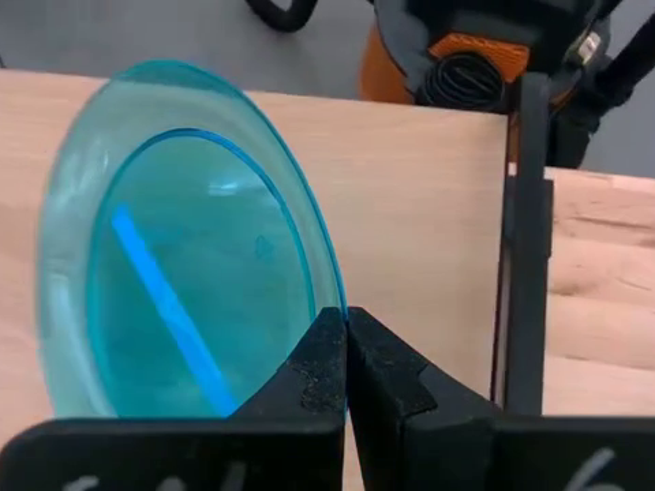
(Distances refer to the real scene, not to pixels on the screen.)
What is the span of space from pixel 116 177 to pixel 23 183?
113mm

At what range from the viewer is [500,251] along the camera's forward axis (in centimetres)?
21.5

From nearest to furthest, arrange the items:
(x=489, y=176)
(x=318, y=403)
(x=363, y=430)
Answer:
(x=318, y=403) → (x=363, y=430) → (x=489, y=176)

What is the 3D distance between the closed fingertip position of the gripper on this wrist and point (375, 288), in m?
0.103

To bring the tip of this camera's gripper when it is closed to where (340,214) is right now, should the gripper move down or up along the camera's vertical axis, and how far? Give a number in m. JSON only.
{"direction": "up", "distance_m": 0.035}

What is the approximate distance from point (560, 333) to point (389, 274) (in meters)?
0.220

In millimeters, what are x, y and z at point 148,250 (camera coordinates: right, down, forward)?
(-60, 2, 143)

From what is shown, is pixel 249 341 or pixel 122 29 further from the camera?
pixel 122 29

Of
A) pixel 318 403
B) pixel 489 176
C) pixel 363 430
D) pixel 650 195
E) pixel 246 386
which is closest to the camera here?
pixel 318 403

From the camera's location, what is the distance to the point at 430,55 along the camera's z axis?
0.827 m

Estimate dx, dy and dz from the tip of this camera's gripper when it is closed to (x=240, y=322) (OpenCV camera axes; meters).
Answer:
(-0.032, 0.005, 0.028)

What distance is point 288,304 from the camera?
0.442ft

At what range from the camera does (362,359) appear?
0.262ft

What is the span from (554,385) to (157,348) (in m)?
0.319

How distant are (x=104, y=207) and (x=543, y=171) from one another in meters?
0.173

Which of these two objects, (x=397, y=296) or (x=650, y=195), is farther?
(x=650, y=195)

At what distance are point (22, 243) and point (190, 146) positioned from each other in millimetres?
135

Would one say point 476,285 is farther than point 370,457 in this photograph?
Yes

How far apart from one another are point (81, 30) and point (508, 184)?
152.3 centimetres

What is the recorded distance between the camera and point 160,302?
0.142 meters

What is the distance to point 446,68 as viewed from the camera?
0.800 meters

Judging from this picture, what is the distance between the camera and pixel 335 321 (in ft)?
0.313

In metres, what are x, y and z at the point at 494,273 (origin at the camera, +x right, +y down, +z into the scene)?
(0.079, 0.013, 0.213)

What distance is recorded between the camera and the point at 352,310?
0.105 metres

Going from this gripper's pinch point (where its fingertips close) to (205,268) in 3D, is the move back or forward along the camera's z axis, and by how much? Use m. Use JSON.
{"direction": "forward", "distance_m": 0.030}

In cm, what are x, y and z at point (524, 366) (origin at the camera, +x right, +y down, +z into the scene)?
(7.7, 4.8, 17.6)

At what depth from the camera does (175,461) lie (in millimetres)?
35
